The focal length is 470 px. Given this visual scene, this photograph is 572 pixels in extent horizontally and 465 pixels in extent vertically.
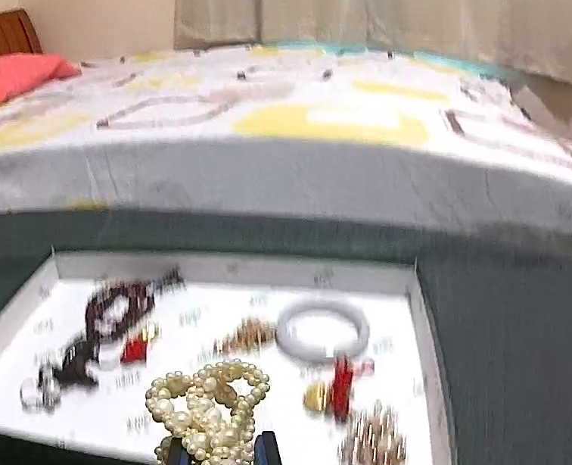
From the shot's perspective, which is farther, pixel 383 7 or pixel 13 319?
pixel 383 7

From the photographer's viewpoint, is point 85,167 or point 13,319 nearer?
point 13,319

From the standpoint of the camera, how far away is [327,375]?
0.30 m

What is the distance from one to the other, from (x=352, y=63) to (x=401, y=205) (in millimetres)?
1018

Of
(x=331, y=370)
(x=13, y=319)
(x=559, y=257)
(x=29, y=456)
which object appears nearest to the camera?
(x=29, y=456)

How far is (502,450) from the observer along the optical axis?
24.2 centimetres

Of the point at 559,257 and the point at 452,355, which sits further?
the point at 559,257

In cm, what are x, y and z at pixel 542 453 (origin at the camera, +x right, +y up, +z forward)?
(16.8, -12.6, 23.8)

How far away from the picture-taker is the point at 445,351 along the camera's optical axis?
327 millimetres

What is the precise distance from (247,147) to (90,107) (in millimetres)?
519

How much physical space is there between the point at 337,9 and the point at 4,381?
1.75m

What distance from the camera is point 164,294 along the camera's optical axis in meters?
0.38

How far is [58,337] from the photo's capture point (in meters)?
0.33

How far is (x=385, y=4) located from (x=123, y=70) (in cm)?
100.0

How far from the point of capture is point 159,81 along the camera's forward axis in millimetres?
1142

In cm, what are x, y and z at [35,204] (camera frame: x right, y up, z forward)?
(-37.2, 5.8, 63.0)

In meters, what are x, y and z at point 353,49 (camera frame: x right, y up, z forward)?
(0.281, 0.736, 1.743)

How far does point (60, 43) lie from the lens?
199.2 centimetres

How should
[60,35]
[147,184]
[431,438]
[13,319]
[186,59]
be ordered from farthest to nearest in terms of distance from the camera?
[60,35] > [186,59] > [147,184] > [13,319] > [431,438]

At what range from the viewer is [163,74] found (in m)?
1.27

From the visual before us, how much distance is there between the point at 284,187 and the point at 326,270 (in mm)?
199

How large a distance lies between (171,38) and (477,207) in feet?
5.88

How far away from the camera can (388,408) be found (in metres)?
0.27
